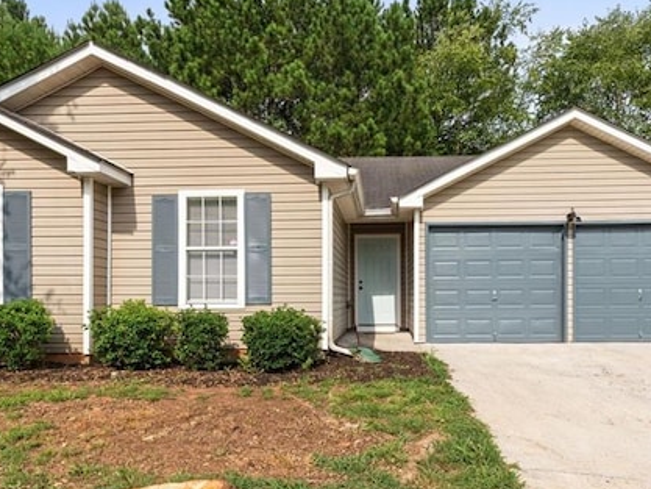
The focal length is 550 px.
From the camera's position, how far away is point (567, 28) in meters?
27.9

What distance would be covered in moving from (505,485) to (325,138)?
52.8 feet

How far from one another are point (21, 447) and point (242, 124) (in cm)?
528

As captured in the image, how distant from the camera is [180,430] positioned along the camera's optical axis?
4.74 metres

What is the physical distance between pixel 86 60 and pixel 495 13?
2304 cm

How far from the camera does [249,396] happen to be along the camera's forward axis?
19.9 feet

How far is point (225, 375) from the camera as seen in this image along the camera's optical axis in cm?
705

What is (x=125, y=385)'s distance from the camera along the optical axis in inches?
254

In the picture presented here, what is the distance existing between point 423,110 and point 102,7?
13059 mm

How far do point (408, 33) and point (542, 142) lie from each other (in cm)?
1252

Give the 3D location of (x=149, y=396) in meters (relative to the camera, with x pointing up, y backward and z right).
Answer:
(-1.68, -5.91, -1.96)

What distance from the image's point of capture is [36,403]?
5.60m

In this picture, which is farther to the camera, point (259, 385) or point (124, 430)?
point (259, 385)

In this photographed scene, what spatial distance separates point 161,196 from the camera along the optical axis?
8.17m

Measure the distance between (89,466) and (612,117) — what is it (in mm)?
28687

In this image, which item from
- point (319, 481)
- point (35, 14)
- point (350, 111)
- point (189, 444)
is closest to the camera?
point (319, 481)

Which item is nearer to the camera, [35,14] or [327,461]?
[327,461]

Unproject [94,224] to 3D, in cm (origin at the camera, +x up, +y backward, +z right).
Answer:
(29, -766, -329)

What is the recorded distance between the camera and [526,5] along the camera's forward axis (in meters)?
27.3

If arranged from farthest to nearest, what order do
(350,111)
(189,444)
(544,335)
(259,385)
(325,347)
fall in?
1. (350,111)
2. (544,335)
3. (325,347)
4. (259,385)
5. (189,444)

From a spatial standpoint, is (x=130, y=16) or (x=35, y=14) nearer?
(x=130, y=16)

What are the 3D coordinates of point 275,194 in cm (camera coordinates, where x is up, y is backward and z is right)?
(74, -818, -76)

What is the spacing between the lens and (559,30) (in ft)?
91.6
